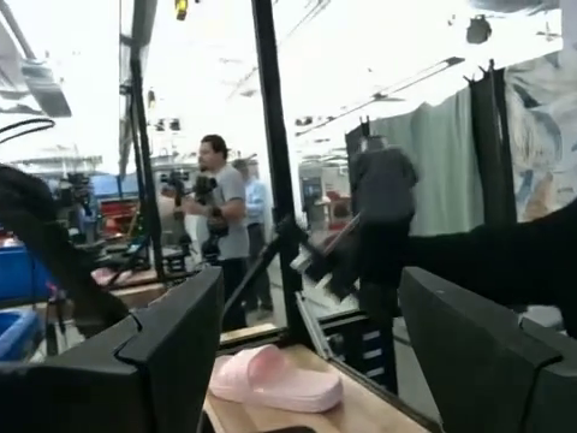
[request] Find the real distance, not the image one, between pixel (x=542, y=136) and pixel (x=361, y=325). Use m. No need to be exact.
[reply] 1.64 meters
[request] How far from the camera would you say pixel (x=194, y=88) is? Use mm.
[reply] 3569 millimeters
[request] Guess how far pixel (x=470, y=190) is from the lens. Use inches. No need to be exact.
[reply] 89 inches
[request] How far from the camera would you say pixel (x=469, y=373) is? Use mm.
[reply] 76 millimeters
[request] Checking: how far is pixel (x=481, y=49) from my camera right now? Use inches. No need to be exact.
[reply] 99 inches
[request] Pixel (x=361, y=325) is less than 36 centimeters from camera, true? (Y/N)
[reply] N
